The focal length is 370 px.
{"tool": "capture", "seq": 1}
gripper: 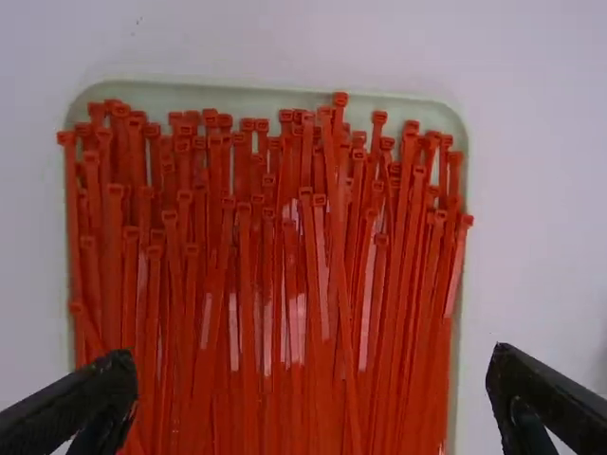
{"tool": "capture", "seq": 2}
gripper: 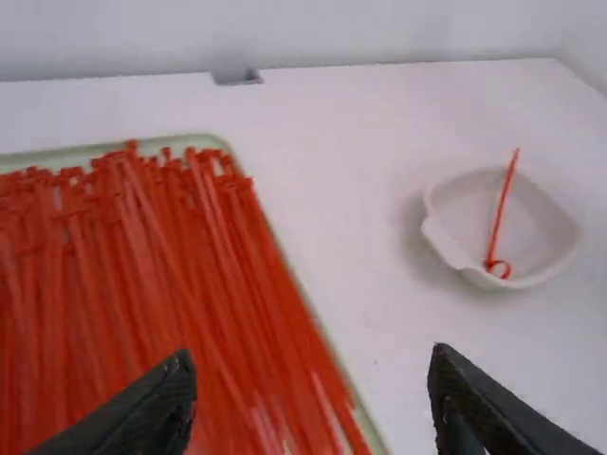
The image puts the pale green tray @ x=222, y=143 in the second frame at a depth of 39.7 cm.
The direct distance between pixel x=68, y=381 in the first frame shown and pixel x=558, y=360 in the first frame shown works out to 33.5 cm.
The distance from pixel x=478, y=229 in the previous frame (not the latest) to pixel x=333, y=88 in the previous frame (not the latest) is 14.7 cm.
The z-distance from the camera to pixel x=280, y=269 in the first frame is 24.8 cm.
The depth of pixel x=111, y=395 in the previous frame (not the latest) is 8.2 cm.
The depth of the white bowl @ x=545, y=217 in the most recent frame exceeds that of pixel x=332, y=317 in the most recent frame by 13.0 cm.
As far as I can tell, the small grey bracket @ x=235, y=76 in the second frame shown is 50.4 cm from the camera.
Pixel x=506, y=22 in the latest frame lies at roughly 72.0 cm from the camera.
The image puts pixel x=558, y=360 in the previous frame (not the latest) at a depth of 29.0 cm.
